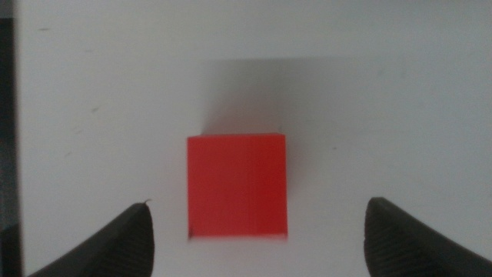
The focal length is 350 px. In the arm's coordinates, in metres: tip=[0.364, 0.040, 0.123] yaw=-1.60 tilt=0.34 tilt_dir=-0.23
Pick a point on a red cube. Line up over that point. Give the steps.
Red cube: pixel (237, 185)
Going straight down, the gripper lands at: (246, 195)
Gap right in the image ≈ -0.004 m
Gap up in the image ≈ 0.006 m
Image right, in the arm's axes = (cos(yaw), sin(yaw)) = (cos(-1.60), sin(-1.60)) = (-0.029, -1.000)
Image up, in the arm's axes = (-sin(yaw), cos(yaw)) = (1.000, -0.029)
Move = gap right · image right + gap up · image up = -0.004 · (-0.029, -1.000) + 0.006 · (1.000, -0.029) = (0.006, 0.004) m
New position = tip + move = (0.364, 0.040) + (0.006, 0.004) = (0.370, 0.044) m
Length of the move = √(0.006² + 0.004²) = 0.007 m
Lined up to begin with (within 0.02 m)? 0.007 < 0.02, so yes
